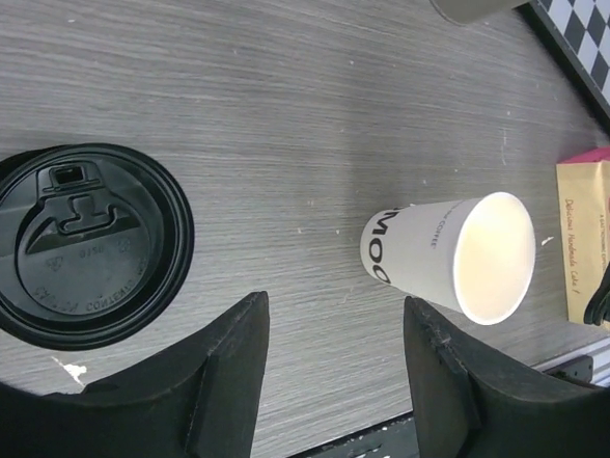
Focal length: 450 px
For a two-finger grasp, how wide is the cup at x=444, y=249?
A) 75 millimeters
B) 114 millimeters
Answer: A)
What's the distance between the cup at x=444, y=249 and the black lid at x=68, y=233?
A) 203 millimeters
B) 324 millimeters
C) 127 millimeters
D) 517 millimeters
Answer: A)
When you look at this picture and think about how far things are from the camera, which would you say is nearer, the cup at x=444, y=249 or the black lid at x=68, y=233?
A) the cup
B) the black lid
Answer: B)
